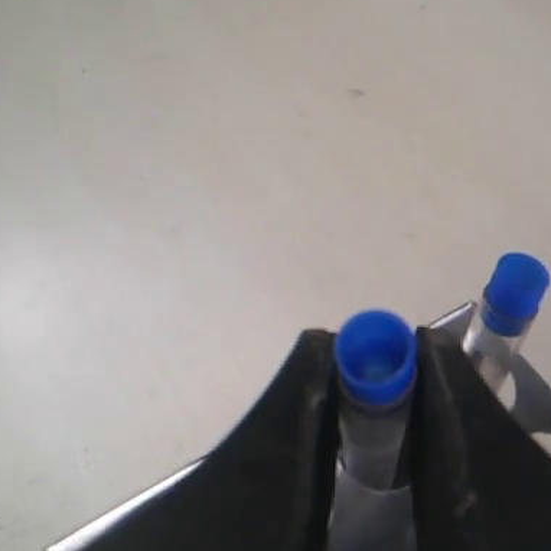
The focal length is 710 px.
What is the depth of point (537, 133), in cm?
36.6
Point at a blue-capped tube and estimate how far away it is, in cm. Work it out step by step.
Position in the image: (518, 284)
Endpoints: (479, 307), (528, 331)
Span in the image = sqrt((528 - 479)**2 + (331 - 307)**2) = 55 px
True span ~ 1.2 cm
Depth = focal length * true span / span in the image = 710 * 1.2 / 55 = 15.5 cm
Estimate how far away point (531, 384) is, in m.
0.168
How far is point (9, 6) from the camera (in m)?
0.411
